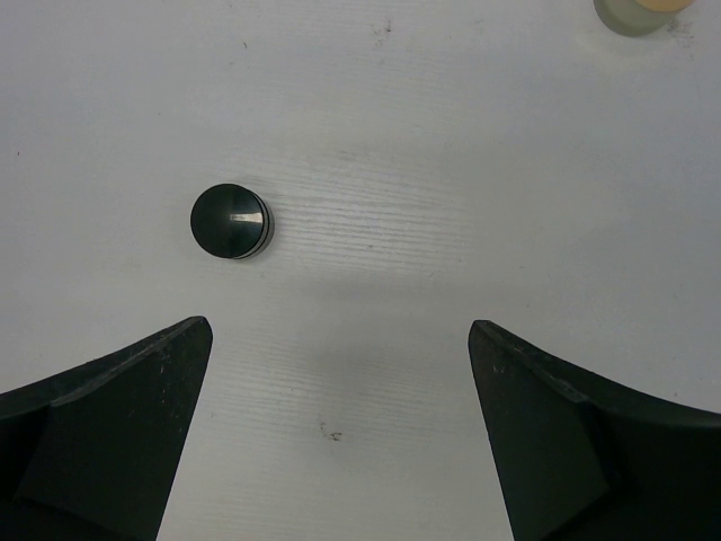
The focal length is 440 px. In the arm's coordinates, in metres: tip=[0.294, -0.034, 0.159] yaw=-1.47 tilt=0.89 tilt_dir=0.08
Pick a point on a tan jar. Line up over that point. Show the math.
Tan jar: pixel (642, 19)
Where the gripper would land: (343, 305)
Gap right in the image ≈ 0.186 m
Gap up in the image ≈ 0.180 m
Image right, in the arm's axes = (cos(yaw), sin(yaw)) = (cos(-1.47), sin(-1.47)) = (0.101, -0.995)
Image up, in the arm's axes = (-sin(yaw), cos(yaw)) = (0.995, 0.101)
Move = gap right · image right + gap up · image up = 0.186 · (0.101, -0.995) + 0.180 · (0.995, 0.101) = (0.198, -0.167) m
Goal = tip + move = (0.294, -0.034) + (0.198, -0.167) = (0.492, -0.201) m
Distance to move = √(0.198² + (-0.167)²) = 0.259 m
Already lined up (within 0.02 m)? 0.259 ≥ 0.02, so no
